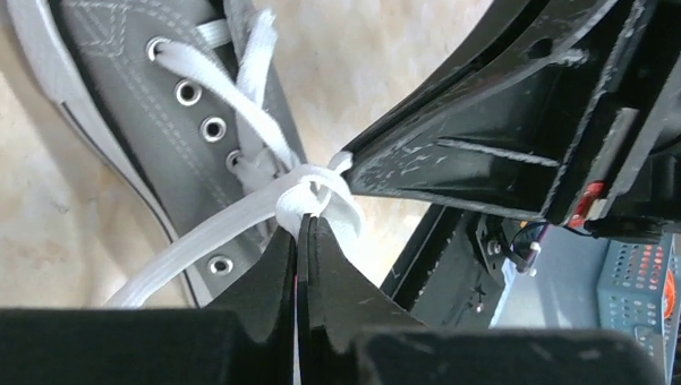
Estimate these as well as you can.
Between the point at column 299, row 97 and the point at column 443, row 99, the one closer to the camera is the point at column 443, row 99.
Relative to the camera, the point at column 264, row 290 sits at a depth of 90 millimetres.
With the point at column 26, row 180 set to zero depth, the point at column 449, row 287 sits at 246 millimetres.
